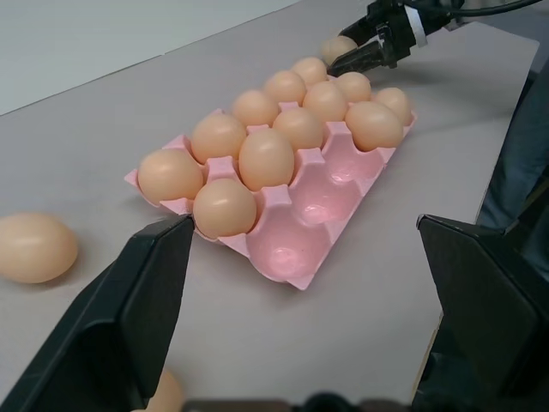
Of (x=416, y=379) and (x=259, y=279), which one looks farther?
(x=259, y=279)

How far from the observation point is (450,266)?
0.086 m

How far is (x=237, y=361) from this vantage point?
17.1 centimetres

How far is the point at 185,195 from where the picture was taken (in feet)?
0.690

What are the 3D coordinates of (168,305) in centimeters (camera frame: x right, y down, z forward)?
(-2.5, 2.4, 8.1)

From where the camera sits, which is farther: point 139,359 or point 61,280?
point 61,280

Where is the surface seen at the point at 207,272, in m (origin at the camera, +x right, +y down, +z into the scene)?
(-0.041, 0.040, 0.206)

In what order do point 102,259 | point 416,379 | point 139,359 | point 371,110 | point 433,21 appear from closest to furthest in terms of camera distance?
point 139,359, point 416,379, point 102,259, point 371,110, point 433,21

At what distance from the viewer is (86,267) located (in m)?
0.198

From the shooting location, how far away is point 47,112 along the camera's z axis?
0.291 metres

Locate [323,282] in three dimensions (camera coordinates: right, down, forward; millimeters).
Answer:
(30, 46, 207)

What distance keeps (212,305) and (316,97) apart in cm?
18.2

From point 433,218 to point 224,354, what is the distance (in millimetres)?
128

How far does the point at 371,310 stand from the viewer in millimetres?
197

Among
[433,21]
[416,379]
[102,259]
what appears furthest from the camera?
[433,21]

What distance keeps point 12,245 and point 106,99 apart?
19.0 centimetres

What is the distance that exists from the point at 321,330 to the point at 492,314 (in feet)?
0.418

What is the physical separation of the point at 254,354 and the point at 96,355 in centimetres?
12.6

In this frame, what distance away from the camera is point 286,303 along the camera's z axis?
0.196 m

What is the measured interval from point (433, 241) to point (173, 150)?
170 millimetres

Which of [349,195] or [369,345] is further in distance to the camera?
[349,195]

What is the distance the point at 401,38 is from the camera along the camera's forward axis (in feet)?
1.080

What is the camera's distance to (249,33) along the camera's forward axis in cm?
45.6
